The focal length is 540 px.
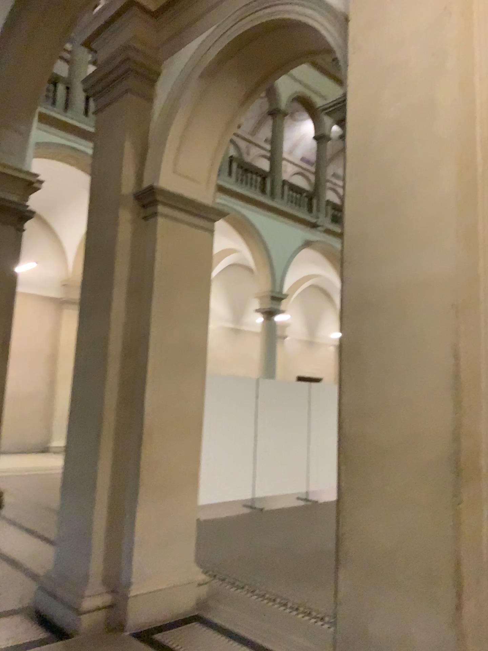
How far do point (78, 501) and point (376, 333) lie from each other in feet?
8.71

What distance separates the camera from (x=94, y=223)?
4.40 metres

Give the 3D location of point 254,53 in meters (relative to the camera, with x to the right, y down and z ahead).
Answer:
(0.06, -1.91, 3.85)

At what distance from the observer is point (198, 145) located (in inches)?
171

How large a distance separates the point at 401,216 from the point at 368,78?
734mm

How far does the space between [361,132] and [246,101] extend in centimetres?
206

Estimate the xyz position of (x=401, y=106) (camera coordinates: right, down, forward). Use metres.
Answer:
(0.68, -0.95, 2.38)

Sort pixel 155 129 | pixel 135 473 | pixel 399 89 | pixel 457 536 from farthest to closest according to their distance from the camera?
pixel 155 129 → pixel 135 473 → pixel 399 89 → pixel 457 536

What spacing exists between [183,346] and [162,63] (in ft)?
7.41

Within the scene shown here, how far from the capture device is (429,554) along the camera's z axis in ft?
6.71

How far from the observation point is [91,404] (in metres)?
3.98

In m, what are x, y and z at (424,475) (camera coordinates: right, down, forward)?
(0.69, 0.58, 2.10)

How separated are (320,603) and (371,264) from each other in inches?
121

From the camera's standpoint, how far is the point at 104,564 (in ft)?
12.6

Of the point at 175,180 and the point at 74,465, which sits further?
the point at 175,180

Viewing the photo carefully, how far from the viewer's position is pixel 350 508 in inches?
89.9

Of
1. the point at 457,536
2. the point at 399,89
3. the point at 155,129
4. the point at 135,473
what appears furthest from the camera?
the point at 155,129

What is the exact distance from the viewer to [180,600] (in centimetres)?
398

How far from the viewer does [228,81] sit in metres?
4.11

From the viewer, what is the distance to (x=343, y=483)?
2.34 metres

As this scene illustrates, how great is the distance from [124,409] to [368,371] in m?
2.26

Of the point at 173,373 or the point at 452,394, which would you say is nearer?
the point at 452,394

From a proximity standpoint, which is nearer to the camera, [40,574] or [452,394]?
[452,394]
